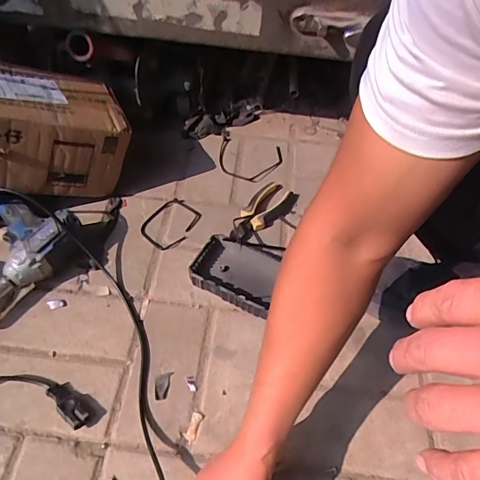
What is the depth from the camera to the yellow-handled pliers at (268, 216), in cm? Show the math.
Opposite edges: (229, 237), (292, 191)
Physical span across the view ≈ 13.2 cm
Span in the image = √((292 − 229)² + (237 − 191)²) = 78 px
Focal length ≈ 430 px
Depth = focal length × physical span ÷ span in the image = 430 × 13.2 ÷ 78 = 72.8 cm
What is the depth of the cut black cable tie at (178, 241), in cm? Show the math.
Opposite edges: (190, 206), (151, 244)
Physical span across the view ≈ 9.1 cm
Span in the image = √((190 − 151)² + (244 − 206)²) = 54 px
Depth = focal length × physical span ÷ span in the image = 430 × 9.1 ÷ 54 = 72.5 cm
